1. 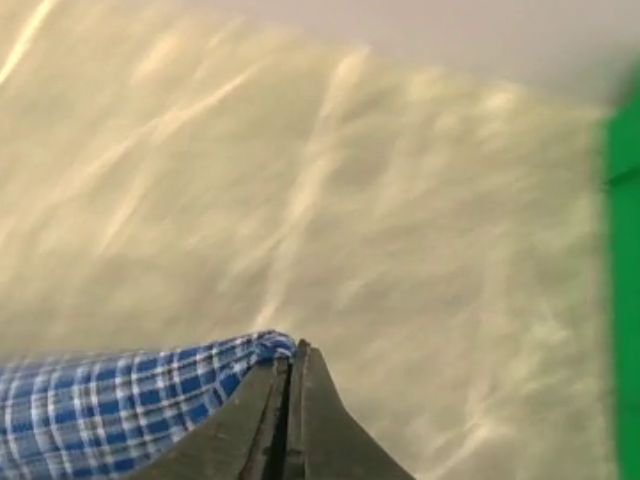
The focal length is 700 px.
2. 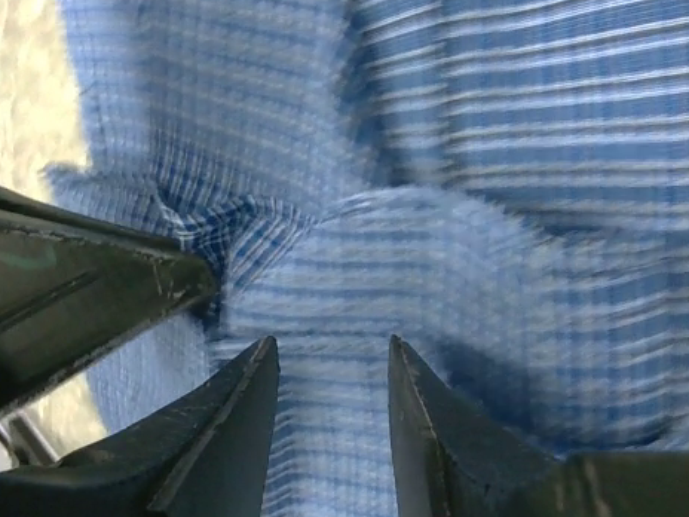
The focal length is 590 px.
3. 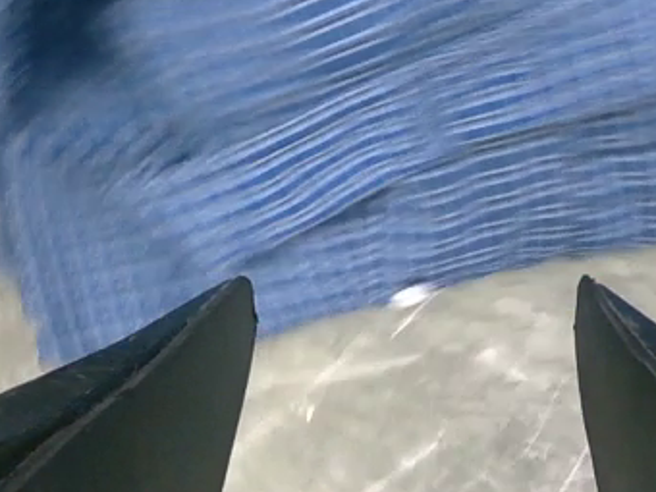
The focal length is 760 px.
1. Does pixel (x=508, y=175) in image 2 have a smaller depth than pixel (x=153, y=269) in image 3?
yes
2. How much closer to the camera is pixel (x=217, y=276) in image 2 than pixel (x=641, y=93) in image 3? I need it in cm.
3.3
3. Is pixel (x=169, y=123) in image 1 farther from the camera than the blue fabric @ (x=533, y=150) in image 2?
yes
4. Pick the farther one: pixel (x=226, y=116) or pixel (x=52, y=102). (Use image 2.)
pixel (x=52, y=102)
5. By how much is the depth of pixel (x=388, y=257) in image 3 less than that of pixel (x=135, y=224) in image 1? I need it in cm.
4.6
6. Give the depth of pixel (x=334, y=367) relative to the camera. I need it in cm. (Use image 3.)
31.7
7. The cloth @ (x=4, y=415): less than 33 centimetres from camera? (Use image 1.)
yes
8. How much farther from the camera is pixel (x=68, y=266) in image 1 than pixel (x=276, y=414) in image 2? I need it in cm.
10.9
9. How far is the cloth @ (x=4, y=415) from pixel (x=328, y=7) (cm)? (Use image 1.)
23.6
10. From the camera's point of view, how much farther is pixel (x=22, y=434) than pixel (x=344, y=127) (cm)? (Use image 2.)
39.0
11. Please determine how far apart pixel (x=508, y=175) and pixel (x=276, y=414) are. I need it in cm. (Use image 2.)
10.4
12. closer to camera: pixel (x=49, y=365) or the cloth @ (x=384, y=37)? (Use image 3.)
cloth @ (x=384, y=37)
